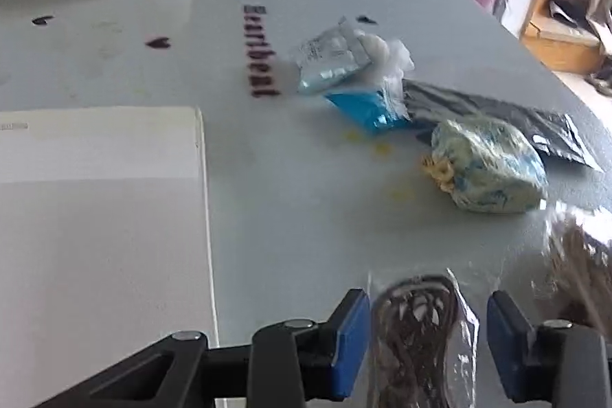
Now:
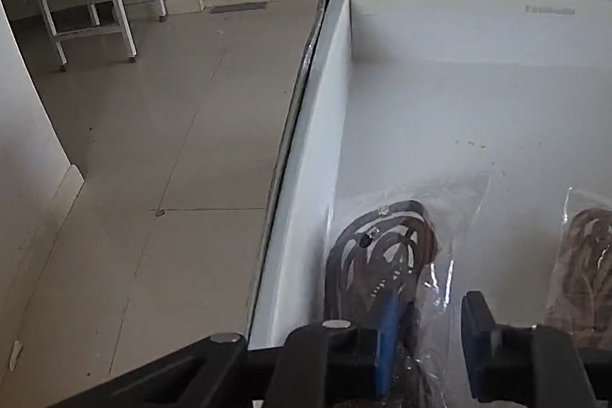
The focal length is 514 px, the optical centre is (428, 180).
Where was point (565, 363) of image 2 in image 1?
on the gripper
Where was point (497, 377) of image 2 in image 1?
on the gripper
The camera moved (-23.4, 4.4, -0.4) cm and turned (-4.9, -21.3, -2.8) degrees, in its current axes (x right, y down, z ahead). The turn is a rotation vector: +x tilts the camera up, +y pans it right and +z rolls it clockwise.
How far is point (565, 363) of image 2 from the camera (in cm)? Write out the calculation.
In image 1: it moves with the camera, so can't triangulate
Estimated depth ≈ 8.3 cm
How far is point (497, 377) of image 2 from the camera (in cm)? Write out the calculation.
In image 1: it moves with the camera, so can't triangulate
Estimated depth ≈ 9.4 cm
